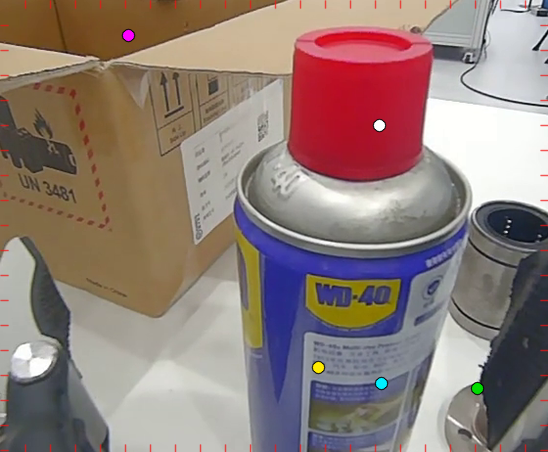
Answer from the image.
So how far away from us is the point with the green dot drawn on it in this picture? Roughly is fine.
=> 25 cm
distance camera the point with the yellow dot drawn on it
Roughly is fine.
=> 13 cm
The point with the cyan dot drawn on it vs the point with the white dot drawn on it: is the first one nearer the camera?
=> nope
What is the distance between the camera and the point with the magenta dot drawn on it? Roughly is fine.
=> 47 cm
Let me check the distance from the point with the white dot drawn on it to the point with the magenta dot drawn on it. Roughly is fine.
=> 45 cm
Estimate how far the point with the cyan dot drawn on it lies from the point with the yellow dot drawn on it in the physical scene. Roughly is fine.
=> 2 cm
